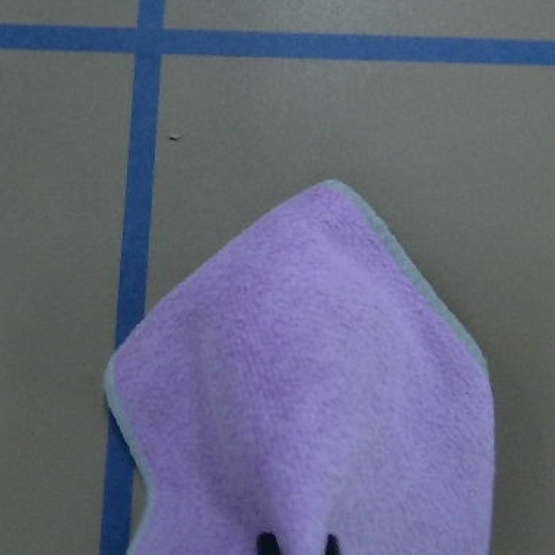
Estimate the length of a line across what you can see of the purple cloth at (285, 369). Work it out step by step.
True size ≈ 12.9 cm
Endpoints: (108, 369), (485, 369)
Apparent size = 485 − 108 = 377 px
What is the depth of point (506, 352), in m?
0.239
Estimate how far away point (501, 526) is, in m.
0.230
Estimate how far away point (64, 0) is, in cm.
26.3
